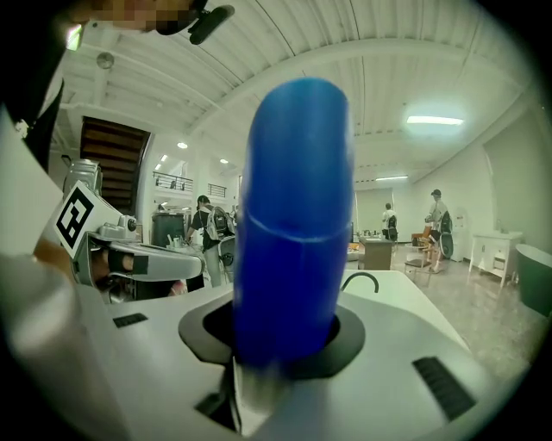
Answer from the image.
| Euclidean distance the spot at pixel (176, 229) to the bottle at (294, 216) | 2.80 meters |
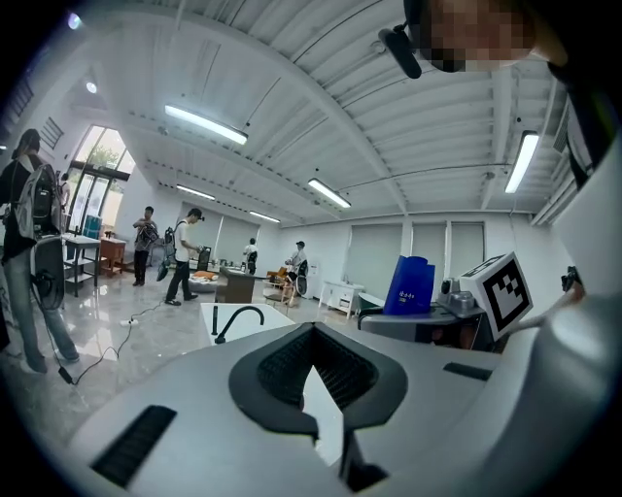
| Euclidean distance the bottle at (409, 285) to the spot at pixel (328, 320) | 3.36 meters |
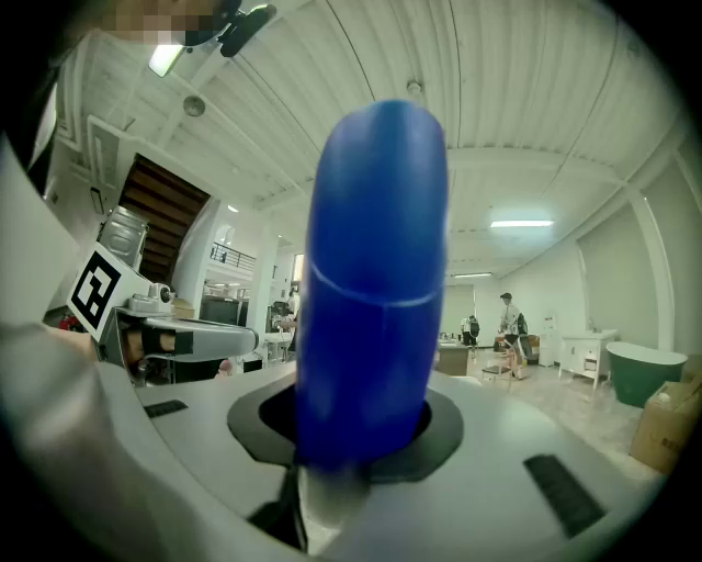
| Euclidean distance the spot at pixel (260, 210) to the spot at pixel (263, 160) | 0.91 meters |
